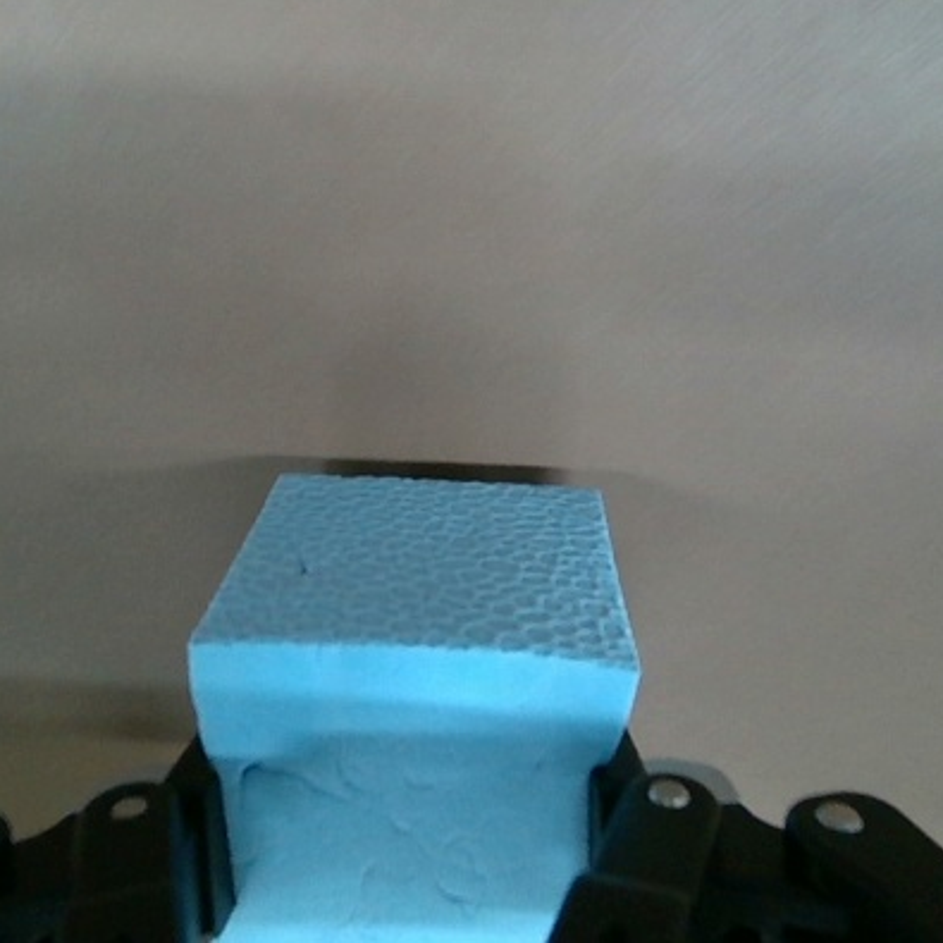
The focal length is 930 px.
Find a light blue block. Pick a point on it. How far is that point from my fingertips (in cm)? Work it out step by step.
Where the fingertips would meet: pixel (420, 710), depth ≈ 16.4 cm
Light blue block: pixel (414, 667), depth ≈ 11.8 cm
Forward = object depth − fingertip depth = 11.8 − 16.4 = -4.6 cm
Right of the fingertips ≈ 0.2 cm
Down from the fingertips ≈ -2.2 cm
Distance = √(forward² + right² + down²) = √((-4.6)² + 0.2² + (-2.2)²) = 5.1 cm
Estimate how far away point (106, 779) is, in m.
0.20
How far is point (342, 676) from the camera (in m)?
0.12
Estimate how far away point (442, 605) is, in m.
0.13
